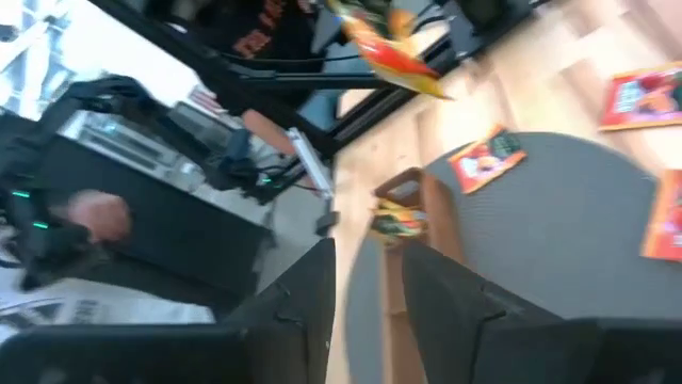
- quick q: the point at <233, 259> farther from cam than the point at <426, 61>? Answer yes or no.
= Yes
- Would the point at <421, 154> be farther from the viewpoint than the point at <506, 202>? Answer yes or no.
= Yes
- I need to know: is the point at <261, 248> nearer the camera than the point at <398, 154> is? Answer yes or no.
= No
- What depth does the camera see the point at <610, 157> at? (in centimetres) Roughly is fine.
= 31
